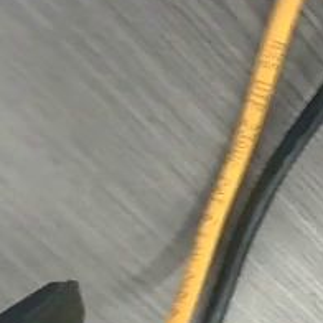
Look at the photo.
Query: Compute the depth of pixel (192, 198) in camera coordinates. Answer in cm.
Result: 20.4 centimeters.
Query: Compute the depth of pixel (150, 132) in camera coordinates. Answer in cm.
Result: 19.9 centimeters.
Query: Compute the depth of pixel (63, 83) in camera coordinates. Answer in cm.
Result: 19.6 centimeters.
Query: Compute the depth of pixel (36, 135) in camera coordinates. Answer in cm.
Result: 20.1 centimeters.
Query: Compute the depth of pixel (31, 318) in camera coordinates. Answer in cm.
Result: 12.3 centimeters.
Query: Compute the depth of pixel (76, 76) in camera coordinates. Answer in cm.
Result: 19.5 centimeters.
